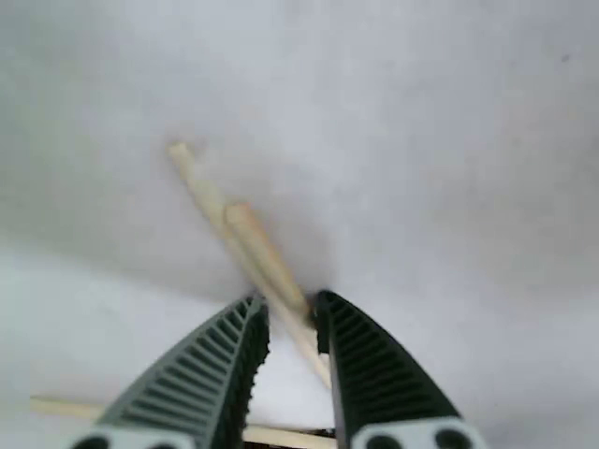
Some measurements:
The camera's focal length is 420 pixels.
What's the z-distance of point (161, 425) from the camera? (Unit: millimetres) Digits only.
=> 84
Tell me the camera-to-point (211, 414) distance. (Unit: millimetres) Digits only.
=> 86
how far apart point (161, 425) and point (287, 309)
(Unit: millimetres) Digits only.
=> 55
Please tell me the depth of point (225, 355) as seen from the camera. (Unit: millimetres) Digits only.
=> 101
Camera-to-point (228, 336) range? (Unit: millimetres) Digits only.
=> 109
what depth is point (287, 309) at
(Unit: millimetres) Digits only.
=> 132
